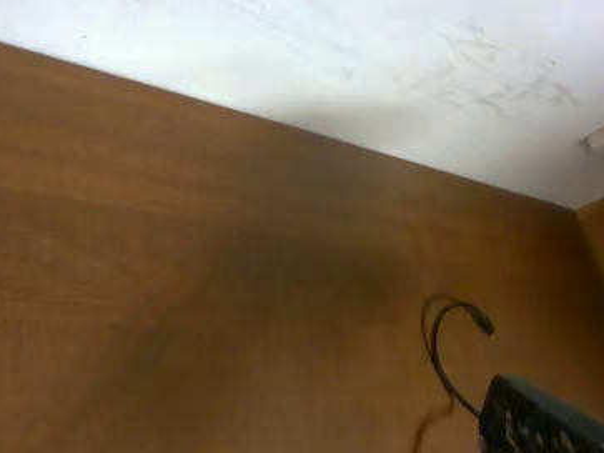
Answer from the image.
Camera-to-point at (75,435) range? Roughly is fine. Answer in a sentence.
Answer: The point at (75,435) sits about 35 centimetres away.
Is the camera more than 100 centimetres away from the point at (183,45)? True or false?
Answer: False.
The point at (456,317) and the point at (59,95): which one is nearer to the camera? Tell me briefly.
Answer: The point at (59,95), I think.
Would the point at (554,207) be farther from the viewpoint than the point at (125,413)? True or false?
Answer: True.
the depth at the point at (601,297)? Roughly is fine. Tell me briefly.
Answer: 95 centimetres.
